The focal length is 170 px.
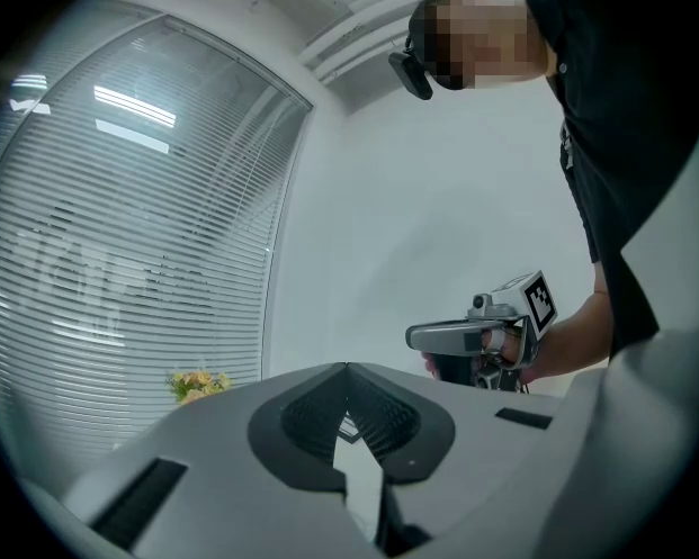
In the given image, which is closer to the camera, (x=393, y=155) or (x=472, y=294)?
(x=472, y=294)

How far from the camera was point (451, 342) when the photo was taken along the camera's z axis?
5.63 inches

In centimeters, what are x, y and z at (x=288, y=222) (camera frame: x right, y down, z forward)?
(-25.1, -23.7, 66.0)

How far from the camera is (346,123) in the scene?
0.999 metres

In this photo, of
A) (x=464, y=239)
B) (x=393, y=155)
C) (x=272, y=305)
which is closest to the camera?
(x=464, y=239)

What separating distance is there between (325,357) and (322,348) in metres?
0.049

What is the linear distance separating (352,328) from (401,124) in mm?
1097

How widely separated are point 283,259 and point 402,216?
49.9 cm

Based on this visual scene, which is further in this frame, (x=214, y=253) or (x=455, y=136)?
(x=455, y=136)

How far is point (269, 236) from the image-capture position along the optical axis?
601 mm

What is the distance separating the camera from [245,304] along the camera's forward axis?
518 millimetres

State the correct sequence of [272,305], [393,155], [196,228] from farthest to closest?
[393,155] > [272,305] > [196,228]

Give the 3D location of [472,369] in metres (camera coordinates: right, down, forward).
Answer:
(0.141, 0.105, 0.157)

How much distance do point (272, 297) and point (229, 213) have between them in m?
0.334

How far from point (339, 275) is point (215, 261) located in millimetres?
491

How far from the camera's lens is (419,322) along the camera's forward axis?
0.538m

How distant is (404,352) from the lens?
0.547 m

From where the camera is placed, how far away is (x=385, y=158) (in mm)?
734

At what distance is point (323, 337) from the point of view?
2.449 feet

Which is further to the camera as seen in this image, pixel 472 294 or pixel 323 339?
pixel 323 339

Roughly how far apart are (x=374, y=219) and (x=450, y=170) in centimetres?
37.8

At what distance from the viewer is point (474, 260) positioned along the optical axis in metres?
0.466

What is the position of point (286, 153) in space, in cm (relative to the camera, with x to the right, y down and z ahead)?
(-29.5, -58.8, 65.8)
